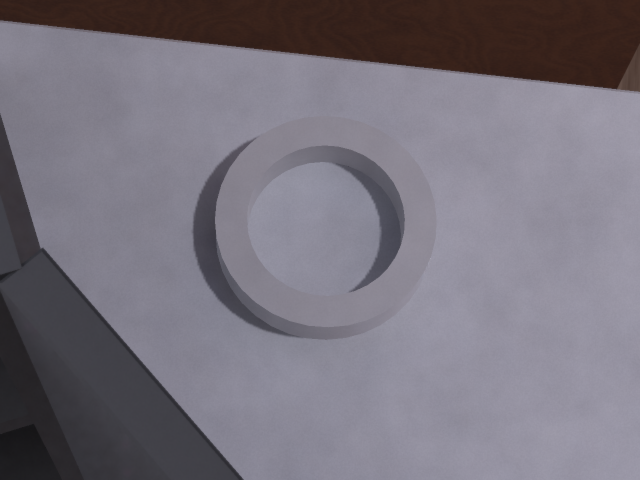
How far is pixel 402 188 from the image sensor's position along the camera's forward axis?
3.048 ft

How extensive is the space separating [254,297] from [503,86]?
174 millimetres

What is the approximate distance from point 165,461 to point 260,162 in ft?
1.610

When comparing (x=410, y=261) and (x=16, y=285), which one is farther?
(x=410, y=261)

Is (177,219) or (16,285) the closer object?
(16,285)

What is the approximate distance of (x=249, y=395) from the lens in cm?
92.0

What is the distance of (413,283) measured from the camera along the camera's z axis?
36.03 inches

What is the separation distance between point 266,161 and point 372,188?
0.058 metres

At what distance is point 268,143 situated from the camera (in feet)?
3.062

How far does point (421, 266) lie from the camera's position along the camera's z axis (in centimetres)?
91.8

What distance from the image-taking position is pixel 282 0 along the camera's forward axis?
142.2 cm

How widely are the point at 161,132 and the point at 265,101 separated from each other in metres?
0.055

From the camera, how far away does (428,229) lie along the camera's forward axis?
923 millimetres

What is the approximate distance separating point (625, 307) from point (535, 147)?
9.3 centimetres

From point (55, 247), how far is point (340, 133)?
150mm

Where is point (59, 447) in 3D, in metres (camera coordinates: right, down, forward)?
(-0.089, 0.071, 0.655)

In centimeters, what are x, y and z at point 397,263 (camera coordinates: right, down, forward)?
(3.7, 1.1, 91.8)

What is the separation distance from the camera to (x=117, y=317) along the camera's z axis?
92.9 cm

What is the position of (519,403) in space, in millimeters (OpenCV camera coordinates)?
(96, 79, 924)

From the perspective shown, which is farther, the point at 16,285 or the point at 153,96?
the point at 153,96

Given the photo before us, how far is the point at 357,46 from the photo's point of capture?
1489 mm
